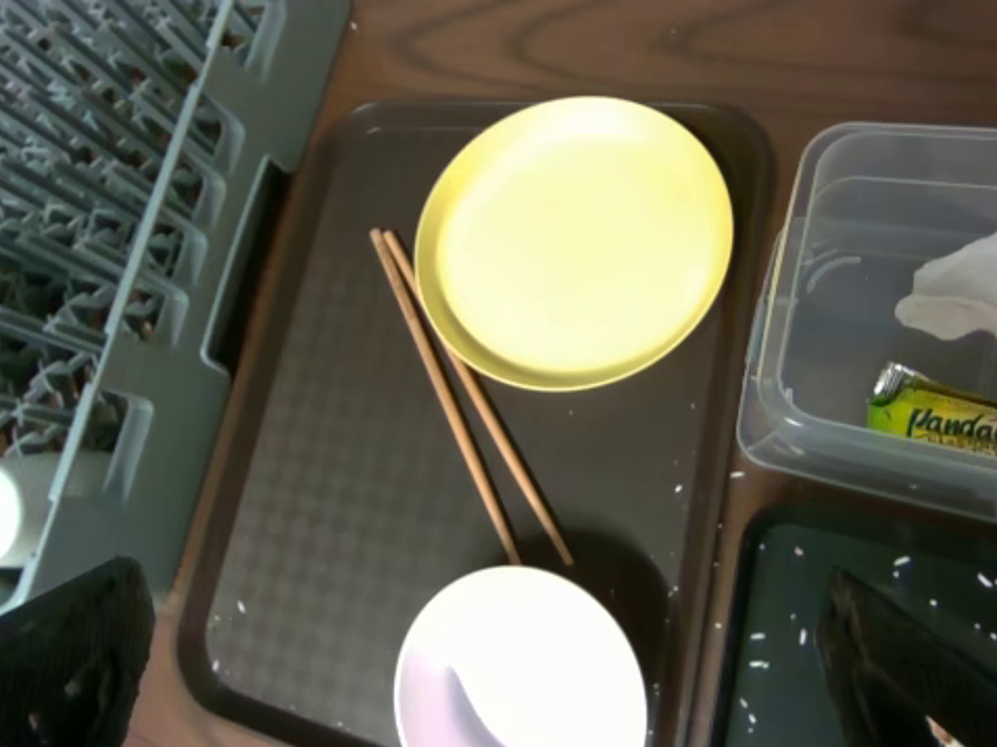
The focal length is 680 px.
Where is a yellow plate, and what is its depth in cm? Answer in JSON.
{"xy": [576, 218], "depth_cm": 41.3}
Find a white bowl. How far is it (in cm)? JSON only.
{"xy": [516, 677], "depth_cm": 34.6}
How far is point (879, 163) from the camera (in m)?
0.290
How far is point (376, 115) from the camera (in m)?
0.482
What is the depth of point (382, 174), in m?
0.468
